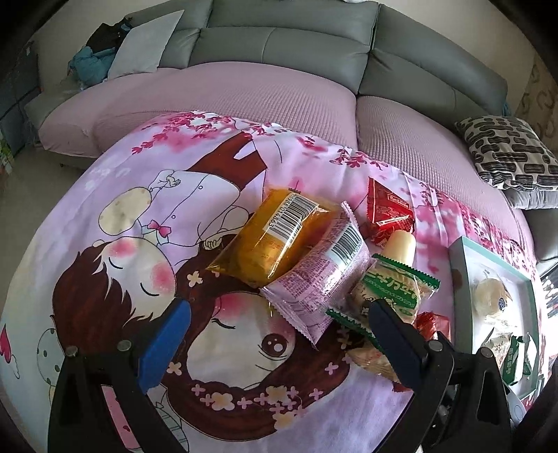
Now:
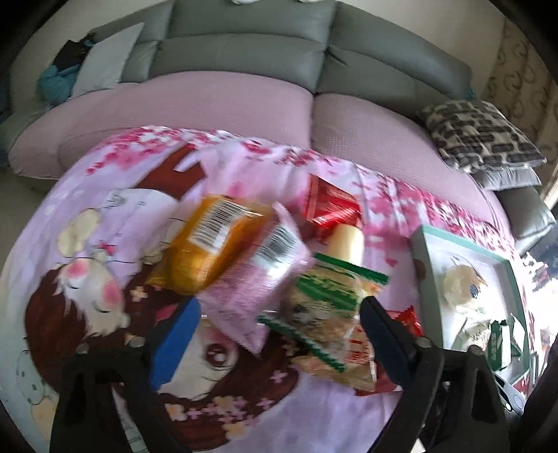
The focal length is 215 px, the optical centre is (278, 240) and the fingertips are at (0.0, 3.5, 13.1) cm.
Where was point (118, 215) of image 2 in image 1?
[171, 197]
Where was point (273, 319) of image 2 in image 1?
[340, 312]
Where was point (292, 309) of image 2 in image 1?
[360, 305]
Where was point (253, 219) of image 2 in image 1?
[320, 215]
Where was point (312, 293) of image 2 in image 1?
[378, 290]
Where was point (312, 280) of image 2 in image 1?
[377, 278]
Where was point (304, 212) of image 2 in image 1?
[367, 213]
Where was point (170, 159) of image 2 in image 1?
[227, 146]
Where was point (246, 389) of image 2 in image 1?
[301, 379]
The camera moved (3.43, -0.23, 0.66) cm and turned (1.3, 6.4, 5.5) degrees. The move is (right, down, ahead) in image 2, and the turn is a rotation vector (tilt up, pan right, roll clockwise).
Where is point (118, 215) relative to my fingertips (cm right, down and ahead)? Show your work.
Same point in image 1: (171, 197)
Lens distortion: too large to triangulate
Depth by eye ≈ 17.5 cm
Right of the camera ≈ -16.4 cm
Down from the camera ≈ -2.5 cm
From the fingertips = (right, down, depth) - fingertips = (-16.4, -2.5, 17.5) - (0.0, 3.5, 13.1) = (-16.4, -6.0, 4.4) cm
If I closed now, would that point be between the fingertips? no
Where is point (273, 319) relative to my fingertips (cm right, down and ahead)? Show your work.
Same point in image 1: (340, 312)
Lens distortion: too large to triangulate
Depth by eye ≈ 12.7 cm
Right of the camera ≈ -0.3 cm
Down from the camera ≈ 4.9 cm
From the fingertips = (right, down, depth) - fingertips = (-0.3, 4.9, 12.7) - (0.0, 3.5, 13.1) = (-0.3, 1.4, -0.4) cm
If I closed now, would that point be between the fingertips? maybe
